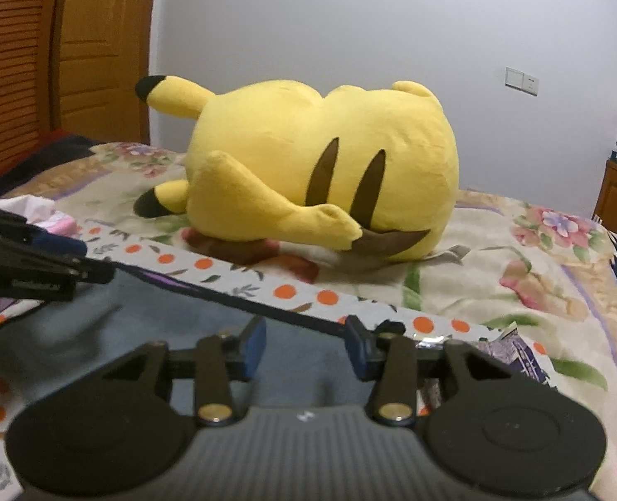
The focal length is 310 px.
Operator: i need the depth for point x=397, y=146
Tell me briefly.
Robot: Close to 31.9 cm.
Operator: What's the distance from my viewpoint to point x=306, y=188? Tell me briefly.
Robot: Looks like 36.9 cm.
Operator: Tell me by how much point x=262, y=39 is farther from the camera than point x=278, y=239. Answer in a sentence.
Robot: Point x=262, y=39 sits 90.9 cm further back.
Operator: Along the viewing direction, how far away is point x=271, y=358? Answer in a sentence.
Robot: It's 21.6 cm away.
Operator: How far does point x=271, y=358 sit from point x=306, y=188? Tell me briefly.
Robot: 21.9 cm or so.
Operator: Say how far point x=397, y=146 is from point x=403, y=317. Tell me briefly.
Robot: Roughly 18.5 cm in a straight line.
